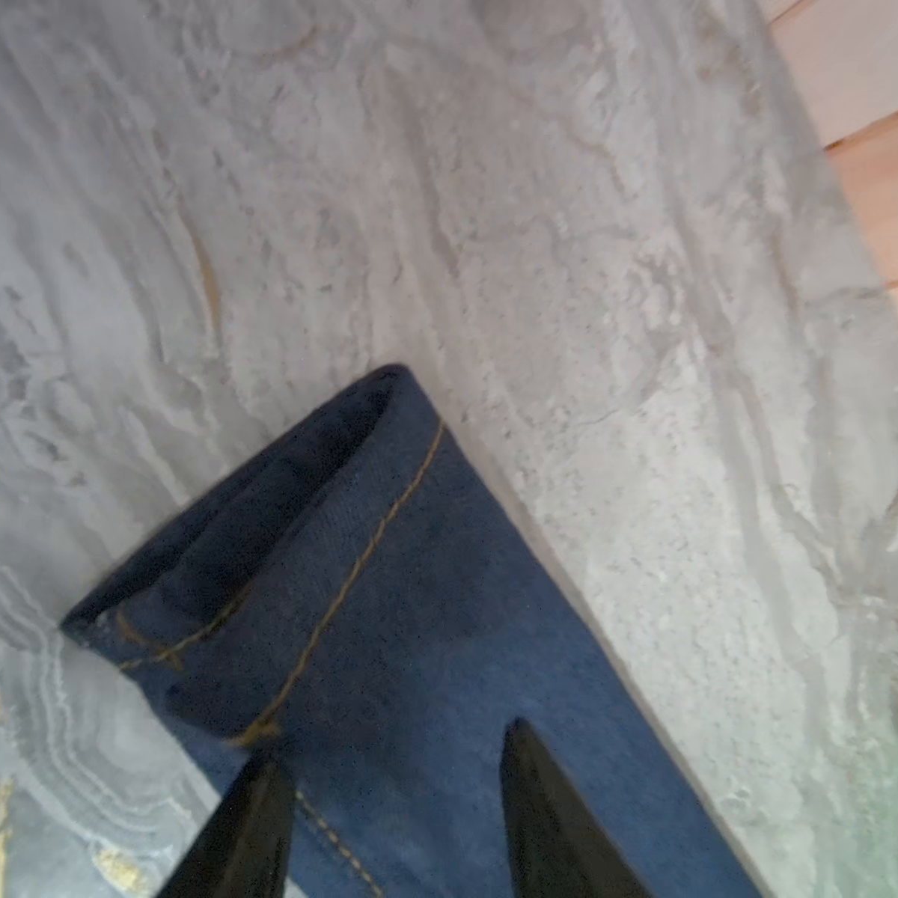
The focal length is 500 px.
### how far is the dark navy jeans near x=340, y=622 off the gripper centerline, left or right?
0.5 inches left

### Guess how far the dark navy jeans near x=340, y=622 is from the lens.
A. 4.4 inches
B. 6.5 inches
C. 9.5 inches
A

